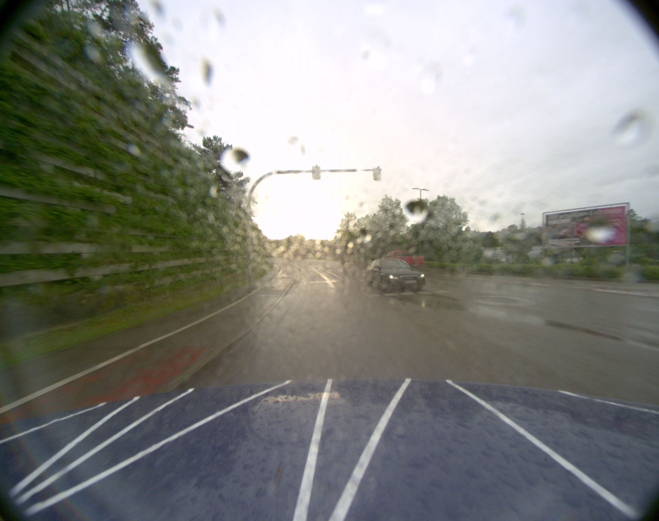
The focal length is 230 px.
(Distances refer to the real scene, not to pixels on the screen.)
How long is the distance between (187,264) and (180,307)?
3.01 meters

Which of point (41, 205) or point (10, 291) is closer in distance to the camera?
point (10, 291)

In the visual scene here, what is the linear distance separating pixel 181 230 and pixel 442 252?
71.7ft

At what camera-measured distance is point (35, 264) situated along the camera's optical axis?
4.81 metres

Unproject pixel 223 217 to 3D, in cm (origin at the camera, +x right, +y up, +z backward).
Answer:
(-849, 357, -1829)

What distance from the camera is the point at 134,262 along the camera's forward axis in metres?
7.40

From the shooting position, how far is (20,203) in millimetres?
4884

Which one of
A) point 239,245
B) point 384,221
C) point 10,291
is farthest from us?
point 384,221

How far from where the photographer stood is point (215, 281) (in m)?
12.3

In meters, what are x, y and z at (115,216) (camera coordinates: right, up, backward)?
(-6.88, 1.49, -7.40)

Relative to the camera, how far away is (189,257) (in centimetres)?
1040

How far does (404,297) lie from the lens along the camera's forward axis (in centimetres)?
913

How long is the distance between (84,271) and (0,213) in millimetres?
1731

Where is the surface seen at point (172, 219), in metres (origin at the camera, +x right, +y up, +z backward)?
(-6.60, 1.82, -9.66)

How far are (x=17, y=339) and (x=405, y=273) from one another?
34.4 feet

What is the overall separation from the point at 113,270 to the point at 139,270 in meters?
0.92

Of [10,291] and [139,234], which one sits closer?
[10,291]

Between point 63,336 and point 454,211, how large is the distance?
2932cm

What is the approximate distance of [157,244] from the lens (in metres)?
8.51

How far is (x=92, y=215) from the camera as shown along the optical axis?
20.9 feet

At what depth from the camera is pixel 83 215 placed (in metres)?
6.24

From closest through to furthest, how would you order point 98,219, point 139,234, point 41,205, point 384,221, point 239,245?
point 41,205, point 98,219, point 139,234, point 239,245, point 384,221

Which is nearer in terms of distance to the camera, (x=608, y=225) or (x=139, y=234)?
(x=139, y=234)
